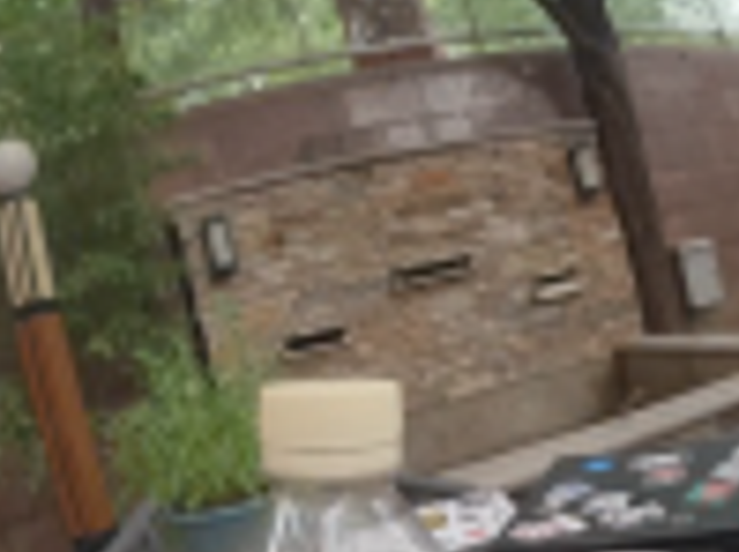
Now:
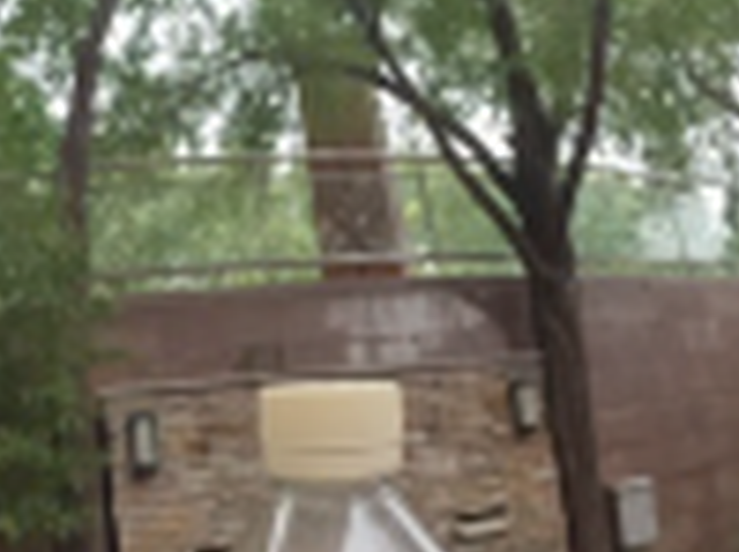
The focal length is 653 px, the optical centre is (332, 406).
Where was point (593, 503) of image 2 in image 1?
[659, 264]
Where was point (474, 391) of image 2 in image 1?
[533, 159]
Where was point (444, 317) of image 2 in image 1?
[493, 92]
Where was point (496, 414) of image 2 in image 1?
[558, 179]
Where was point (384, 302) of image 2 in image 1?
[431, 82]
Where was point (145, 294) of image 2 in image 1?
[192, 107]
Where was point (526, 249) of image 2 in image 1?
[566, 23]
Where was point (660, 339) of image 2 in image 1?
[707, 107]
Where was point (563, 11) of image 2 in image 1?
out of view
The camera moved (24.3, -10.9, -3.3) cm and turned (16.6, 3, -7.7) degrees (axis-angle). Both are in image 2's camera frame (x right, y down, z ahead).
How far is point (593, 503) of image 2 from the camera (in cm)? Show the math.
Match in image 1: (659, 264)
Lens distortion: too large to triangulate
Depth by eye: about 365.9 cm
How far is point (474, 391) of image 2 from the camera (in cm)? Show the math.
Match in image 1: (533, 159)
Lens distortion: too large to triangulate
Depth by eye: about 374.4 cm
